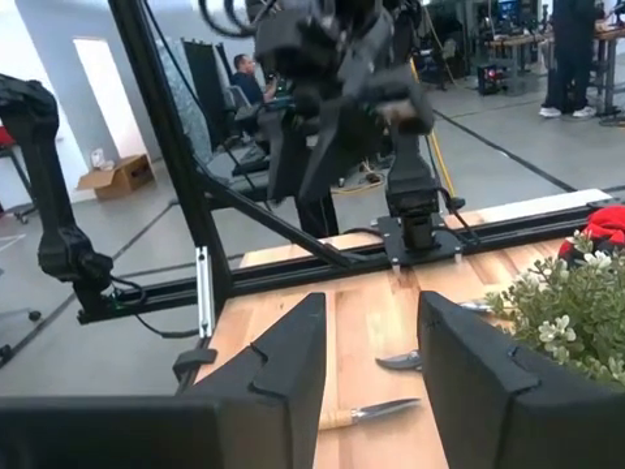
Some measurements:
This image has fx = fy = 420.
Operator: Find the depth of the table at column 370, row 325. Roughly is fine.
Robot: 60 centimeters
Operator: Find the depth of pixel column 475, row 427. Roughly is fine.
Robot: 7 centimeters
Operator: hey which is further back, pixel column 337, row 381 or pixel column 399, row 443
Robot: pixel column 337, row 381
